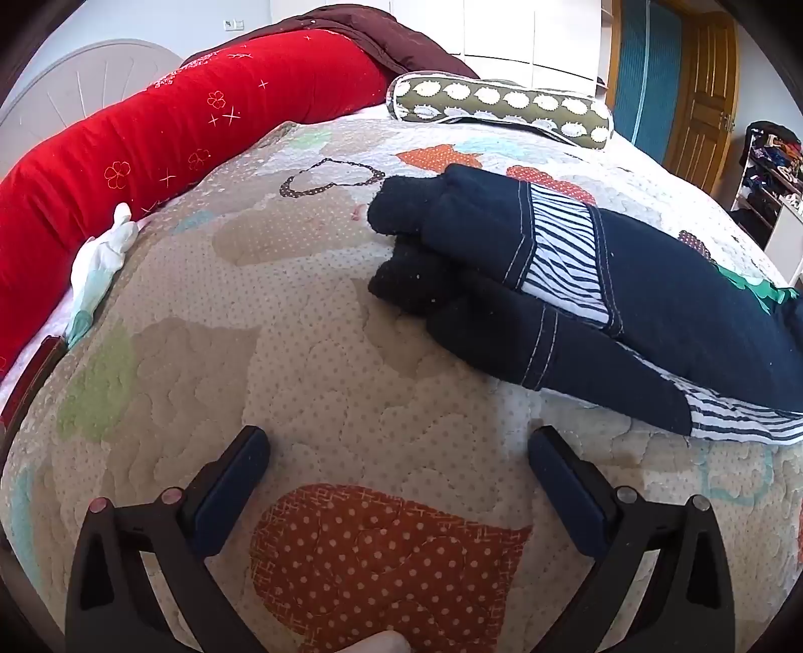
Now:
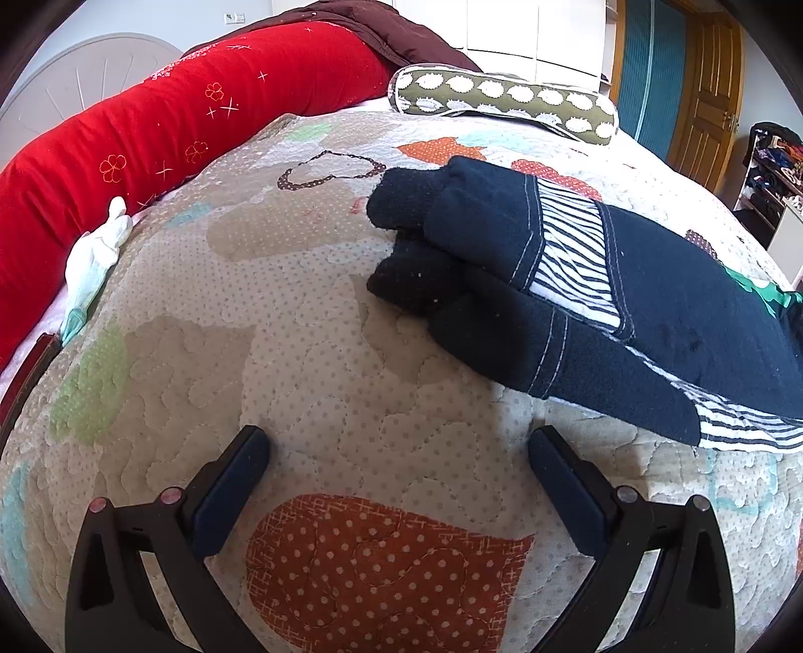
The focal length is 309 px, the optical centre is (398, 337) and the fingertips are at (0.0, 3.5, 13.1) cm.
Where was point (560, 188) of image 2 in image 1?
[553, 193]
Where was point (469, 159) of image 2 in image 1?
[465, 167]
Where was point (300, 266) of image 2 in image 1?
[303, 271]
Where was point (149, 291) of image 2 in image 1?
[156, 294]
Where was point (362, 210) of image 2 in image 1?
[362, 216]
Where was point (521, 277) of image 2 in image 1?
[513, 278]
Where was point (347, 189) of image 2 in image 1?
[347, 197]
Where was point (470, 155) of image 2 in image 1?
[466, 162]
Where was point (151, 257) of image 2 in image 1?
[157, 262]
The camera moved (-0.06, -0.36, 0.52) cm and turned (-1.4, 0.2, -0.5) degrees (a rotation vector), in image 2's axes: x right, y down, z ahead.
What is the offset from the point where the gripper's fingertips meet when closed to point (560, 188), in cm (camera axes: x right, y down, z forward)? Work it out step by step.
In image 1: (553, 193)
Lens distortion: too large to triangulate
Depth by eye ≈ 13.8 cm
Right of the camera ≈ 8.9 cm
Down from the camera ≈ -8.2 cm
Offset = (right, down, depth) − fingertips = (8.9, -8.2, 13.8) − (0.0, 3.5, 13.1) = (8.9, -11.7, 0.7) cm
Is that point where the fingertips would close? no
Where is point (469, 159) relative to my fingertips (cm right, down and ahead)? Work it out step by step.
In image 1: (465, 167)
Lens distortion: too large to triangulate
Depth by eye ≈ 13.9 cm
Right of the camera ≈ 3.7 cm
Down from the camera ≈ -9.3 cm
Offset = (right, down, depth) − fingertips = (3.7, -9.3, 13.9) − (0.0, 3.5, 13.1) = (3.7, -12.8, 0.8) cm
Is that point where the fingertips would close? no
